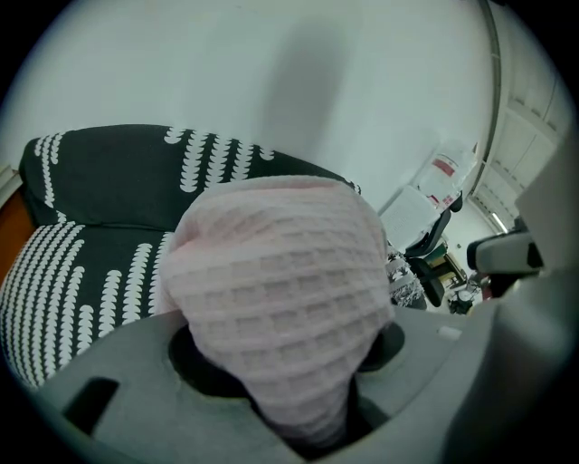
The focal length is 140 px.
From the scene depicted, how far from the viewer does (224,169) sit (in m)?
0.343

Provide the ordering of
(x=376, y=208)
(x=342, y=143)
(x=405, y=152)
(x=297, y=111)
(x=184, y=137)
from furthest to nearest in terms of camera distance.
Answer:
1. (x=376, y=208)
2. (x=405, y=152)
3. (x=342, y=143)
4. (x=297, y=111)
5. (x=184, y=137)

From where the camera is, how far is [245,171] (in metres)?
0.371

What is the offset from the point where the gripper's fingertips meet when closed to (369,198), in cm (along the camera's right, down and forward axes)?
(49.7, -25.6, 67.3)

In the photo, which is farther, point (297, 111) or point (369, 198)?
point (369, 198)

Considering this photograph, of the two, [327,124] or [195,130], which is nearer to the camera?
[195,130]

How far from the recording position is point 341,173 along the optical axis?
1.877 feet

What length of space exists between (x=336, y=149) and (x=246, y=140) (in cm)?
34.2

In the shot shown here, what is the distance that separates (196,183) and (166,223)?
17.2cm

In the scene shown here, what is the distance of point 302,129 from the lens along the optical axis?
0.388 metres

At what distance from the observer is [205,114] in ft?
0.872

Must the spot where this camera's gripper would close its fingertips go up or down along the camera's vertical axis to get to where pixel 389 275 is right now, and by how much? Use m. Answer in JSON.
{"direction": "down", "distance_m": 0.127}

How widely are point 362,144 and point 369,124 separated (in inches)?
3.55

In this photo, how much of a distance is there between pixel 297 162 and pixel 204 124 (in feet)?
1.028

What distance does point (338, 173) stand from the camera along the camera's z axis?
56.8 cm

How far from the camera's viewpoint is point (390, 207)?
88.6 cm

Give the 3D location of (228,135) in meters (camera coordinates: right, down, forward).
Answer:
(-0.178, -0.275, 0.331)

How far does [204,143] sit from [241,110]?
13.6 cm

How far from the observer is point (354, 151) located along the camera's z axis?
507 mm

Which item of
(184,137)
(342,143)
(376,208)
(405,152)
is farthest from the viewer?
(376,208)

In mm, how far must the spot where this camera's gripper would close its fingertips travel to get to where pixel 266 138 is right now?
439

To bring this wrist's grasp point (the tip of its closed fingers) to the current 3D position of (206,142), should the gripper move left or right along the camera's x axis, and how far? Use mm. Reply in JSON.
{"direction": "left", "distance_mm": 229}

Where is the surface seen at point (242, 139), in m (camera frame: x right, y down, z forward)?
(-0.140, -0.273, 0.355)

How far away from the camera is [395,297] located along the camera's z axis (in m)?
0.419

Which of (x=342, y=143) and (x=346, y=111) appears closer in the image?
(x=346, y=111)

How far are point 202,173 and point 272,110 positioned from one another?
27.0 centimetres

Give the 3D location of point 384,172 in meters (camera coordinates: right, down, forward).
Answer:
(0.542, -0.330, 0.661)
